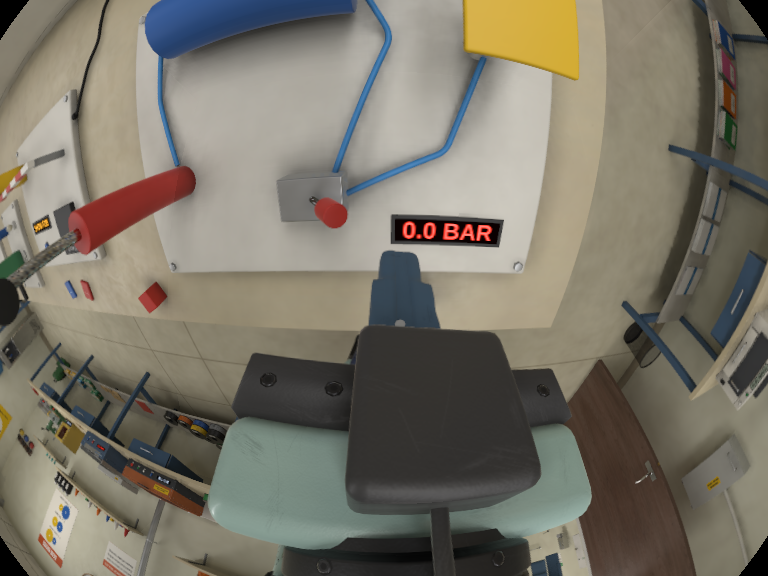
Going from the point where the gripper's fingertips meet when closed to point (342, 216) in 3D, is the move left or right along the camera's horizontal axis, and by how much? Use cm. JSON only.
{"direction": "left", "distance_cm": 3.6}

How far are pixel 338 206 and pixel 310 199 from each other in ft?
0.186

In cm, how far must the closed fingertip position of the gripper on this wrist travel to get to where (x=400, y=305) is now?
4.9

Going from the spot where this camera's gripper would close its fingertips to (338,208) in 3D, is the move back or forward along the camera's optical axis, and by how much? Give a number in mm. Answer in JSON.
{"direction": "forward", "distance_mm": 21}

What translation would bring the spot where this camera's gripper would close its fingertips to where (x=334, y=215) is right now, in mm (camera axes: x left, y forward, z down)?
(41, 22, -40)

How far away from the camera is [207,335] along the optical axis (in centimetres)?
154.8

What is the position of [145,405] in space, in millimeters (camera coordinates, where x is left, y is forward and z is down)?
(2382, 1840, 1174)

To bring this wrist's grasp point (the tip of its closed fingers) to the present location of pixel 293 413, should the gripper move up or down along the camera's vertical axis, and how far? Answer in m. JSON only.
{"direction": "down", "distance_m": 0.039}

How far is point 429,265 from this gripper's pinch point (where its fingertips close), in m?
0.143

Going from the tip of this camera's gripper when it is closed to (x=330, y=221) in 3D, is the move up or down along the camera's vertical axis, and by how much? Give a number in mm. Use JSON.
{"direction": "up", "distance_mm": 36}

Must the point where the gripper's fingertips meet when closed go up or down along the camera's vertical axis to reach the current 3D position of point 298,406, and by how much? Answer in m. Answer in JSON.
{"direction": "down", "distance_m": 0.038}

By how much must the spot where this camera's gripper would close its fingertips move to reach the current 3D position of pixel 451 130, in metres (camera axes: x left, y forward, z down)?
(-0.053, 0.054, -0.131)

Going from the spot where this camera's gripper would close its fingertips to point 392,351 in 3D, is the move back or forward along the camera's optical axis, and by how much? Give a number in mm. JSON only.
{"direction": "back", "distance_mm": 107}

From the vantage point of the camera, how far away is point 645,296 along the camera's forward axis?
1.353m

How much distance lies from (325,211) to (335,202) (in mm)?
10

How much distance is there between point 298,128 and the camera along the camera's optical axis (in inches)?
8.54

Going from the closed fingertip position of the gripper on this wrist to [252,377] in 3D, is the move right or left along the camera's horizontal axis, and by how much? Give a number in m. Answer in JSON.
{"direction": "left", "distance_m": 0.043}

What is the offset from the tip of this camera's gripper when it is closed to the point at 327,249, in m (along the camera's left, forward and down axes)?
(0.067, 0.126, -0.031)

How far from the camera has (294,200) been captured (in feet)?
0.735
